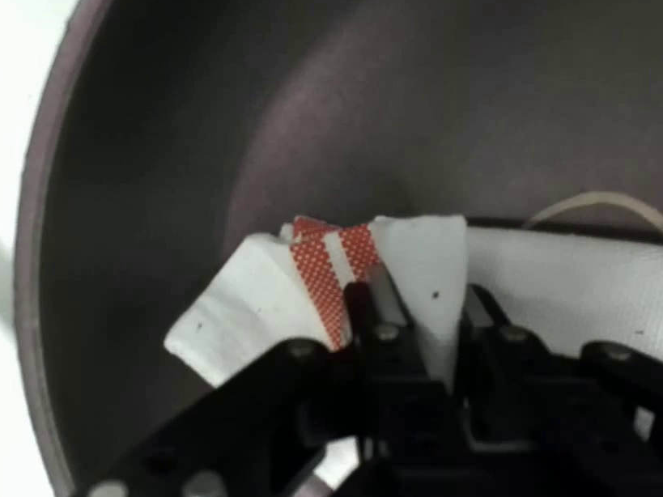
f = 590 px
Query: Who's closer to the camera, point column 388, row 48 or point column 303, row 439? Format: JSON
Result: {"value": "point column 303, row 439"}
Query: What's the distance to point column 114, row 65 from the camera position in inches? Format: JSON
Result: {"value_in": 5.7}
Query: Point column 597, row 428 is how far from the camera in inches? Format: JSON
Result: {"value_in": 3.8}
